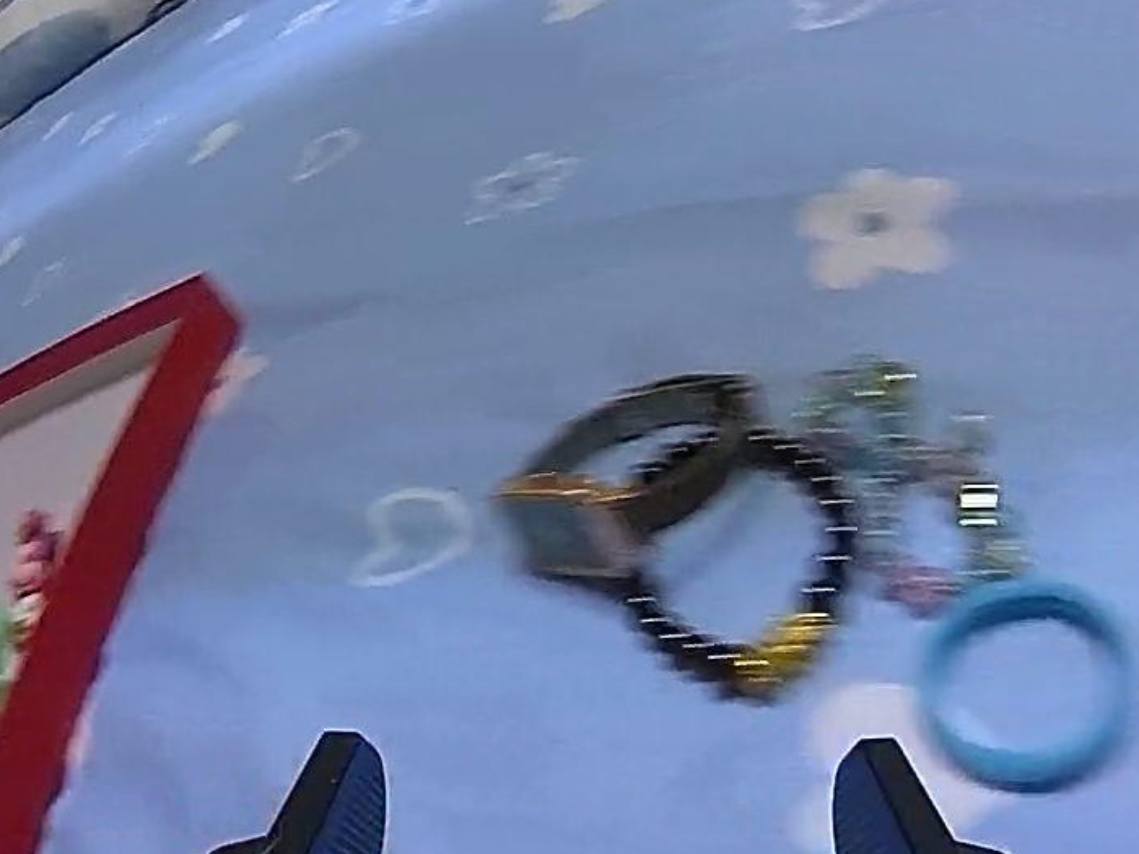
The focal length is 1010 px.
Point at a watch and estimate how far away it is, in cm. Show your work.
Position in the image: (581, 529)
Opposite edges: (530, 567), (728, 376)
Size in the image = sqrt((728 - 530)**2 + (567 - 376)**2) = 275 px
Physical size ~ 6.4 cm
Depth = focal length * physical size / size in the image = 1010 * 6.4 / 275 = 23.5 cm
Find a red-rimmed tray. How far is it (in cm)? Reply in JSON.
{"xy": [75, 433], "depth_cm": 39.6}
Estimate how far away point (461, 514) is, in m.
0.256
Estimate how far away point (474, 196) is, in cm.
35.8
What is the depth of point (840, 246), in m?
0.254
